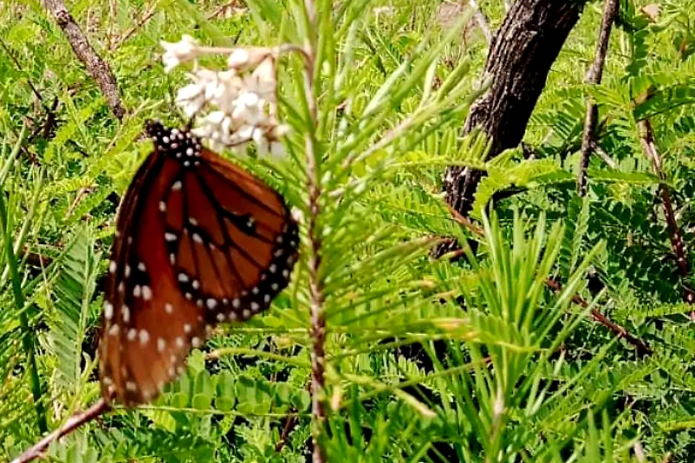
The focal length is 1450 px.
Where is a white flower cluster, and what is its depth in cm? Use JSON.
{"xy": [230, 95], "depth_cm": 22.5}
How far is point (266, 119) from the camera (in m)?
0.221
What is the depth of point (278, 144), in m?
0.223
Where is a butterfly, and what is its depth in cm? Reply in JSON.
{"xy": [186, 263], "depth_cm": 26.5}
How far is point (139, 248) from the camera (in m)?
0.269
